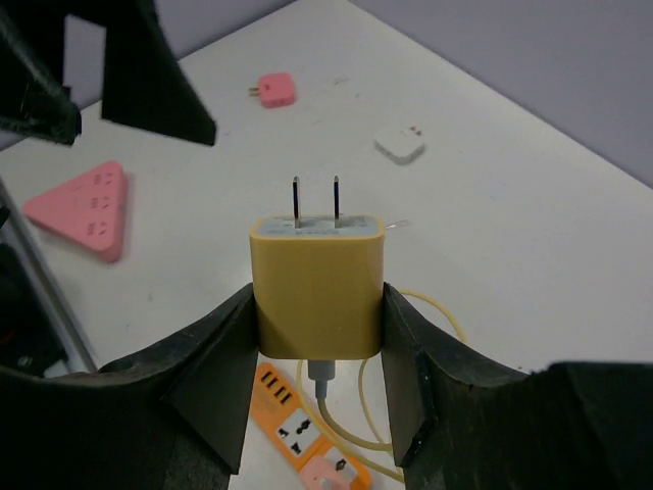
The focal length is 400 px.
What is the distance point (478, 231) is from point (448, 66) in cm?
32.9

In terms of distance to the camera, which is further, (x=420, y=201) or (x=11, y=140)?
(x=11, y=140)

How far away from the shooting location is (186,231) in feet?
1.806

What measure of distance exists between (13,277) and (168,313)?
8.51 inches

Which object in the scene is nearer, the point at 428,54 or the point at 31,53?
the point at 31,53

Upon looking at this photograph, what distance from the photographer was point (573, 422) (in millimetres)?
32

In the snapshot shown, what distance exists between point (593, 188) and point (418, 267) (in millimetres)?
281

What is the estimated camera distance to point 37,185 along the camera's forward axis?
60.0 cm

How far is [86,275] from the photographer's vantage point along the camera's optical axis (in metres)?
0.523

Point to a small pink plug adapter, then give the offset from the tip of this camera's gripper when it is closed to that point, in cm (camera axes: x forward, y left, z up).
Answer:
[275, 89], offset (51.5, 9.2, 27.3)

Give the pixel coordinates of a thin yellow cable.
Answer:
(446, 314)

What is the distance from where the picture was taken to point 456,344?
3.49 inches

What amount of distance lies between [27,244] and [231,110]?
1.165 ft

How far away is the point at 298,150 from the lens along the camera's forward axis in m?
0.614

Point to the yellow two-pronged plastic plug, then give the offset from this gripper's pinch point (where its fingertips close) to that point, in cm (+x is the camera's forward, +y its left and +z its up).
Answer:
(318,291), offset (-2.7, 0.0, 0.4)

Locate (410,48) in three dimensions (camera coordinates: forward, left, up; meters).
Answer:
(0.720, -0.137, 0.350)

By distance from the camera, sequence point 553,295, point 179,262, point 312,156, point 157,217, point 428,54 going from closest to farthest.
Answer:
point 553,295
point 179,262
point 157,217
point 312,156
point 428,54

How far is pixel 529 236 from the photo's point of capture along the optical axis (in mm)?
525

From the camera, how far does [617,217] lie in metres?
0.532

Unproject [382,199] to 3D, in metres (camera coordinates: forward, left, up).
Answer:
(0.563, -0.066, 0.060)
